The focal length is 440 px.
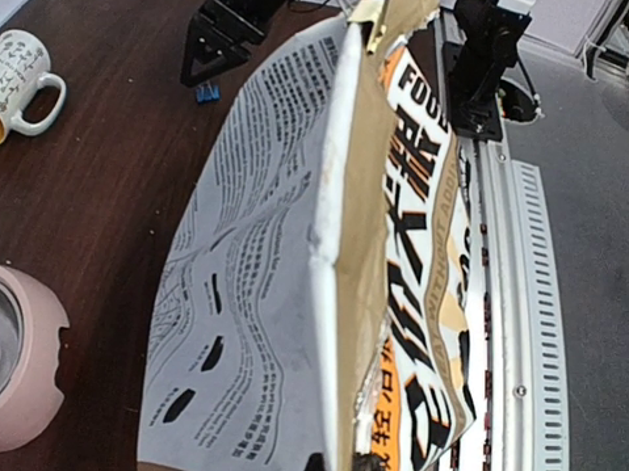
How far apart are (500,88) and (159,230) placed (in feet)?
1.58

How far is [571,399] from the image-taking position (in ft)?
1.12

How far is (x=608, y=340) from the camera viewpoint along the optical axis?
0.38 metres

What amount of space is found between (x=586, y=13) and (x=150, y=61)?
27.43 inches

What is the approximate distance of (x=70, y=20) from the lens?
1.865 feet

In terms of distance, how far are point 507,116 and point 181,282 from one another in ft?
1.60

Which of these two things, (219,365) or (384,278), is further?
(219,365)

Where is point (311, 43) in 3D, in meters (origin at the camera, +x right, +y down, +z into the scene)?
(-0.002, -0.098, 0.212)

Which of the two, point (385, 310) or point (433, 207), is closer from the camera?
point (385, 310)

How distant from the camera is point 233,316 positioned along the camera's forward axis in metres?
0.17

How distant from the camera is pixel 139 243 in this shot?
0.39 meters

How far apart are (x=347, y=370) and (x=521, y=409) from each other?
0.33 m

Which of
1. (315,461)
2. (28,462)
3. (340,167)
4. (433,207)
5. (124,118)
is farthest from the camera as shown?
(124,118)

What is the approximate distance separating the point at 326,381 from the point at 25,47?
537 millimetres

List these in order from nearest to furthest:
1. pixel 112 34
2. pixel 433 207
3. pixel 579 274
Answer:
pixel 433 207 < pixel 579 274 < pixel 112 34

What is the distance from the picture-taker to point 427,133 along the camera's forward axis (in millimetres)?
228

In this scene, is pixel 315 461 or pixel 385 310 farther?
pixel 385 310

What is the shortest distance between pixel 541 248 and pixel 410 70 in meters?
0.30

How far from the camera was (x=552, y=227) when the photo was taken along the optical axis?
446mm

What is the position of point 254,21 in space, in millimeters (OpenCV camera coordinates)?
(-58, -199, 379)

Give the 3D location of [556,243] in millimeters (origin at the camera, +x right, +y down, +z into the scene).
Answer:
(264, 8, 435)

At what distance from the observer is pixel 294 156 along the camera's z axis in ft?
0.67

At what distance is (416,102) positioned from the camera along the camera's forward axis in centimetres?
22.5
